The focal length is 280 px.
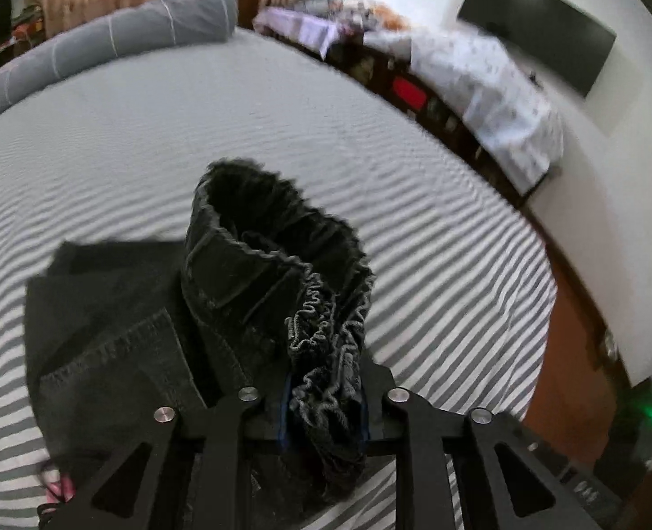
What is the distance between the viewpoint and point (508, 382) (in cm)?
22.6

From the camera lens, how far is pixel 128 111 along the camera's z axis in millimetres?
306

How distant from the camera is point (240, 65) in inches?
20.08

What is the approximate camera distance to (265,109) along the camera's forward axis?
381 millimetres

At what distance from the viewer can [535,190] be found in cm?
94.6

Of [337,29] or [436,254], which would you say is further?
[337,29]

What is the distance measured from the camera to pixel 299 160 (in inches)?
12.51

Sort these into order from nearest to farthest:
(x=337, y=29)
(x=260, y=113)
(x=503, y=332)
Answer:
(x=503, y=332)
(x=260, y=113)
(x=337, y=29)

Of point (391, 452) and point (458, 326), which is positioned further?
point (458, 326)

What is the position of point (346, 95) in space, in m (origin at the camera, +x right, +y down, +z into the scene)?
(0.045, -0.364, 0.515)

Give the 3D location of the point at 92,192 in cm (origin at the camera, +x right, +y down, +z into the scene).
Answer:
(-24.8, -7.8, 20.8)

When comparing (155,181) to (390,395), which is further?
(155,181)

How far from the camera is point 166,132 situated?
0.292m

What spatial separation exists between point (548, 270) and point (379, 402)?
0.487 m

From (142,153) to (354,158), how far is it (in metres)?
0.275

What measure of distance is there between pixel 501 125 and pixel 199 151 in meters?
1.233

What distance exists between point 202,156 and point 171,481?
0.314m

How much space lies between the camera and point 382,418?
2.58 inches

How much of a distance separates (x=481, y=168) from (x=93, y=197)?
4.649ft

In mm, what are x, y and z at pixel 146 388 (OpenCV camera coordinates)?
(-104, 71, 124)

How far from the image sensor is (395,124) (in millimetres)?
485

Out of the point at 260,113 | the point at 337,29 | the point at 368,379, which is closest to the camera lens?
the point at 368,379

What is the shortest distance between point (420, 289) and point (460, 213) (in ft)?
0.579
